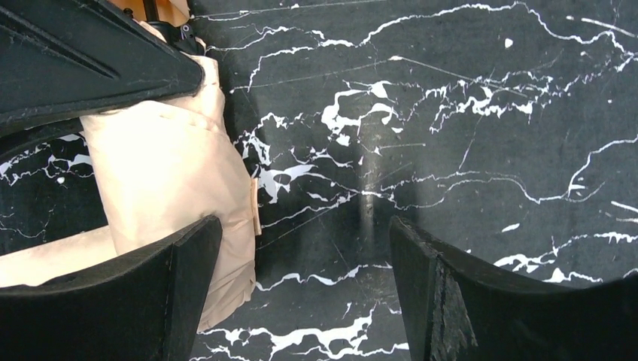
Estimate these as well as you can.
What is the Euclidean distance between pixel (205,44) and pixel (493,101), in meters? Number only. 0.163
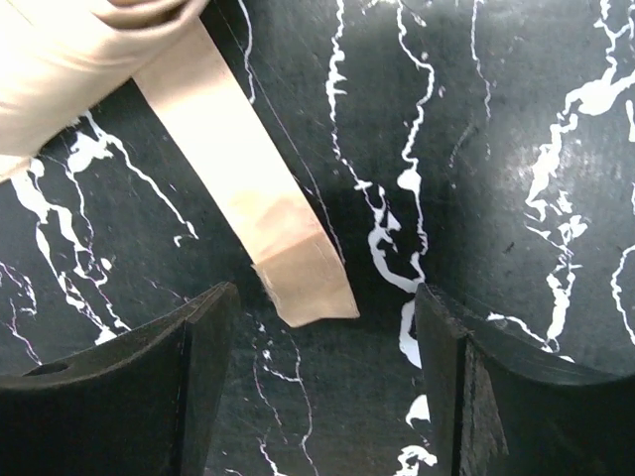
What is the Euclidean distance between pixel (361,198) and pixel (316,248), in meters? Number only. 0.025
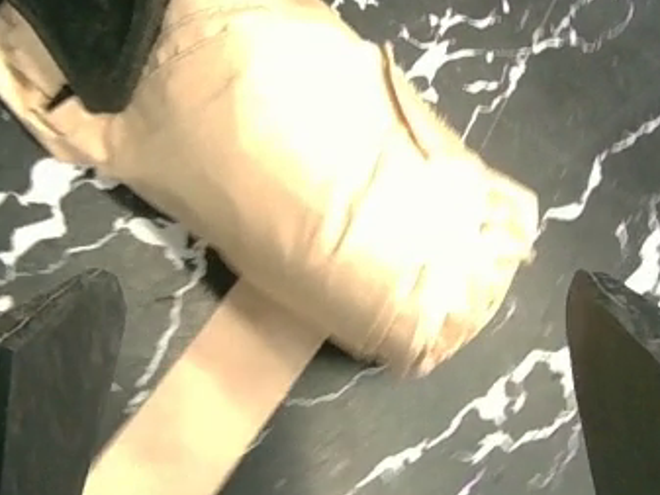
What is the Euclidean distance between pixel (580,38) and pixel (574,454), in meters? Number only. 0.141
